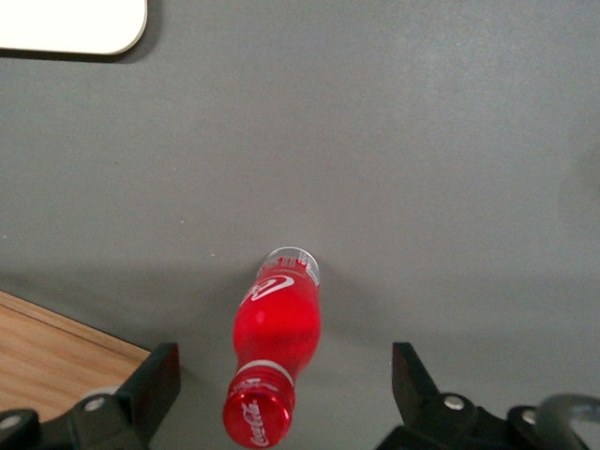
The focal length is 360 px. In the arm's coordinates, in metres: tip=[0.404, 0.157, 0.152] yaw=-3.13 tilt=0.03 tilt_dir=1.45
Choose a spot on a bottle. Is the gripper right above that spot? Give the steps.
Bottle: at (277, 319)
Spot straight below the gripper: (286, 312)
Error right in the picture ~ -0.004 m
Error up in the picture ~ -0.003 m
Picture right, in the arm's axes = (cos(yaw), sin(yaw)) = (cos(-3.13), sin(-3.13)) = (-1.000, -0.012)
Picture up, in the arm's axes = (-sin(yaw), cos(yaw)) = (0.012, -1.000)
Move = error right * picture right + error up * picture up = -0.004 * (-1.000, -0.012) + (-0.003) * (0.012, -1.000) = (0.004, 0.003) m
Goal = tip + move = (0.404, 0.157) + (0.004, 0.003) = (0.408, 0.160) m
Distance to move = sqrt(0.004**2 + 0.003**2) = 0.005 m
Lined up (within 0.02 m)? 0.005 < 0.02, so yes
